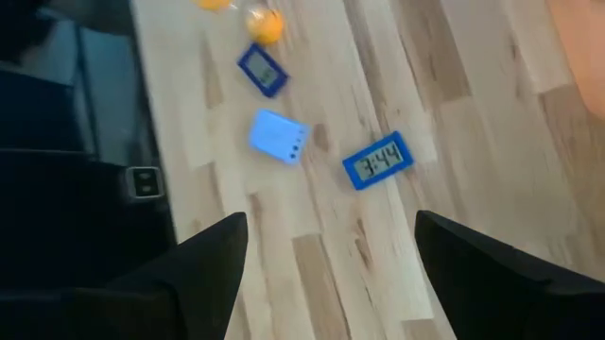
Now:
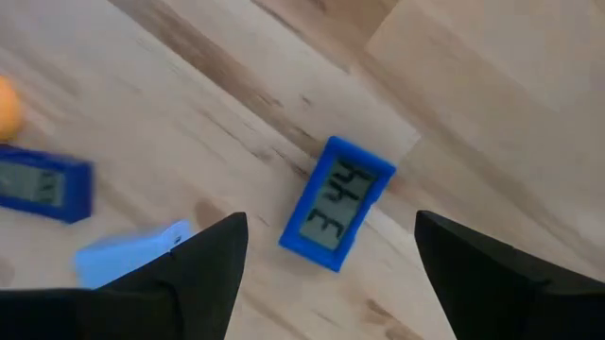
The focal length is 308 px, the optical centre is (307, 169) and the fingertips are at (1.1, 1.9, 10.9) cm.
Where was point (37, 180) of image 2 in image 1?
[264, 70]
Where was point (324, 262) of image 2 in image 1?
[355, 182]
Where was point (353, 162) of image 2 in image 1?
[397, 148]
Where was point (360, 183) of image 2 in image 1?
[394, 159]
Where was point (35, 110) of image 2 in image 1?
[283, 40]
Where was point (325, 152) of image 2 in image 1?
[389, 136]
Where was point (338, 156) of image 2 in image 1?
[393, 141]
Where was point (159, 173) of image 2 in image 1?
[313, 100]
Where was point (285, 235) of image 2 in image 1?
[347, 160]
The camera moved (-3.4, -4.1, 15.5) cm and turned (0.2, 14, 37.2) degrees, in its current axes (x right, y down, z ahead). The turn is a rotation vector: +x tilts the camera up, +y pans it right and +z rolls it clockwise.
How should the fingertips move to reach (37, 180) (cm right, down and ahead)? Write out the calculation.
In image 1: (264, 70)
Lens distortion: small
Corrected for the turn = (264, 70) rotated by (-0.2, -14, -37.2) degrees = (131, 138)
Shift in x = 131 - 37 = 94 px
Pixels from centre = 131 - 307 = -176 px
Depth = (focal length · move right - pixels from centre · move ahead) / shift = (308 · (-3.4) - (-176) · 15.5) / 94 = (-1047.2 - (-2728)) / 94 = 1680.8 / 94 = 17.9 cm
Right of the camera ≈ -16.0 cm
Down from the camera ≈ 0.7 cm
Offset = (right, down, depth) - fingertips = (-16.0, 0.7, 17.9) - (1.1, 1.9, 10.9) = (-17.1, -1.2, 7.0) cm
Is that point where the fingertips would close? no
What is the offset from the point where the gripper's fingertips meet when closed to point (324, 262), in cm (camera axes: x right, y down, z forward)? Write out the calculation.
In image 1: (355, 182)
Lens distortion: small
Corrected for the turn = (355, 182) rotated by (-0.2, -14, -37.2) degrees = (283, 175)
Shift in y = 175 - 262 = -87 px
Pixels from centre = 175 - 169 = 6 px
Depth = (focal length · move down - pixels from centre · move ahead) / shift = (308 · (-4.1) - 6 · 15.5) / (-87) = (-1262.8 - 93) / (-87) = -1355.8 / (-87) = 15.6 cm
Right of the camera = (x - centre x) · depth / focal length = (324 - 307) · 15.6 / 308 = 0.9 cm
Down from the camera = (y - centre y) · depth / focal length = (262 - 169) · 15.6 / 308 = 4.7 cm
Offset = (right, down, depth) - fingertips = (0.9, 4.7, 15.6) - (1.1, 1.9, 10.9) = (-0.2, 2.8, 4.7) cm
Is that point where the fingertips would close? no
